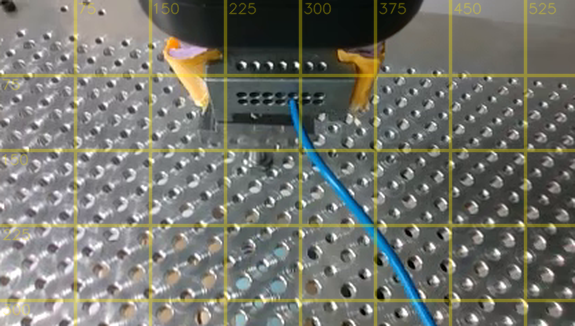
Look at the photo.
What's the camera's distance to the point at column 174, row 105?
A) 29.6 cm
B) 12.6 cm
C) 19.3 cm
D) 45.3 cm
A)
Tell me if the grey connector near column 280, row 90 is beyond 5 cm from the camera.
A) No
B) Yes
B)
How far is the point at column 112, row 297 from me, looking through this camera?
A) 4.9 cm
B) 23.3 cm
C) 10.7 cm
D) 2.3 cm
B)
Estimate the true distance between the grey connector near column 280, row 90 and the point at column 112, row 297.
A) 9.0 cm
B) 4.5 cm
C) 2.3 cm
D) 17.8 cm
D)
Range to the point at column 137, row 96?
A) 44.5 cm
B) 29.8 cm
B)
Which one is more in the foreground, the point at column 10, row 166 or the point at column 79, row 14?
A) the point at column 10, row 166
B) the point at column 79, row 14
A)
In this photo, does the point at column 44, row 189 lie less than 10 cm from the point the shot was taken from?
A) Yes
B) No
B)
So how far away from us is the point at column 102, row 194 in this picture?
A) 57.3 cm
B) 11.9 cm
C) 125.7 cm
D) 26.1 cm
D)
